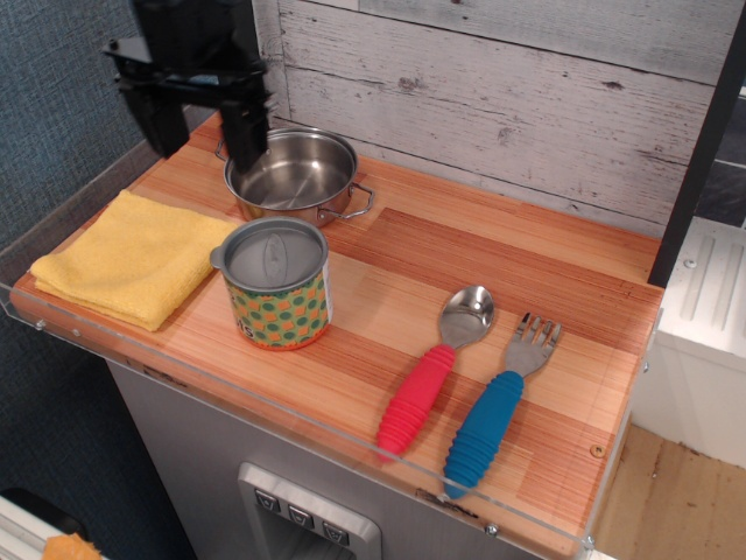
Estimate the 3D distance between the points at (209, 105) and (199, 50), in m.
0.033
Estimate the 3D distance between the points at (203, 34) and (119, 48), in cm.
5.7
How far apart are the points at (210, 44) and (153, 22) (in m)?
0.033
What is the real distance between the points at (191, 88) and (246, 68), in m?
0.043
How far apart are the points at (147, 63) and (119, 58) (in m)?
0.022
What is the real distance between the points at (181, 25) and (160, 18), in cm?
1.1
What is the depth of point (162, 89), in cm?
40.2
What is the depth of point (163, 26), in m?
0.360
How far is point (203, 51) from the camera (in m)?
0.378
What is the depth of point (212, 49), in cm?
38.5
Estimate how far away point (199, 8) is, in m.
0.367
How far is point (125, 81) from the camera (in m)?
0.401
